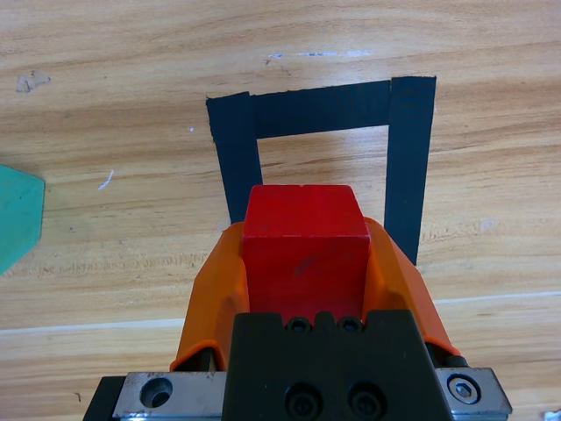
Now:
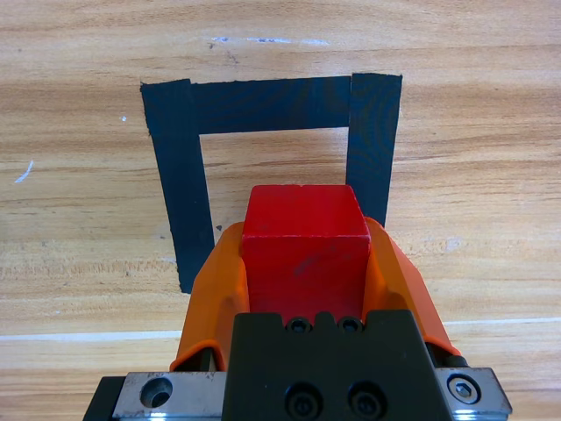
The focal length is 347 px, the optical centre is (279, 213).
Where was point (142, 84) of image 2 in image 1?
[207, 99]
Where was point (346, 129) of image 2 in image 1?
[387, 127]
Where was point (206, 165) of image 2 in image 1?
[263, 165]
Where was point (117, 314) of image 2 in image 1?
[183, 302]
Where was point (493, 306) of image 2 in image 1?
[526, 280]
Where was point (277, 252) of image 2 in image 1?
moved
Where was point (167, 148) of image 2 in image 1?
[229, 153]
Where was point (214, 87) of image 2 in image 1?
[270, 97]
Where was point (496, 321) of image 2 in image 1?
[529, 294]
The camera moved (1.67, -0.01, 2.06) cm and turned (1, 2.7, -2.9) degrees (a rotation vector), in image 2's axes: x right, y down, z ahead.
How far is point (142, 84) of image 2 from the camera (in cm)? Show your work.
In image 1: (207, 99)
Lens distortion: small
Corrected for the turn = (207, 99) rotated by (-1, -2.7, 2.9) degrees = (196, 101)
Parallax in x = 196 - 142 = 54 px
Pixels from centre = 196 - 279 = -83 px
Depth = (focal length * move right - pixels from centre * move ahead) / parallax = (347 * 1.67 - (-83) * 2.06) / 54 = (579.49 - (-170.98)) / 54 = 750.47 / 54 = 13.9 cm
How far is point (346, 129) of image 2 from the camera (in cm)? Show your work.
In image 1: (387, 127)
Lens distortion: small
Corrected for the turn = (387, 127) rotated by (-1, -2.7, 2.9) degrees = (373, 140)
Parallax in x = 373 - 346 = 27 px
Pixels from centre = 373 - 279 = 94 px
Depth = (focal length * move right - pixels from centre * move ahead) / parallax = (347 * 1.67 - 94 * 2.06) / 27 = (579.49 - 193.64) / 27 = 385.85 / 27 = 14.3 cm
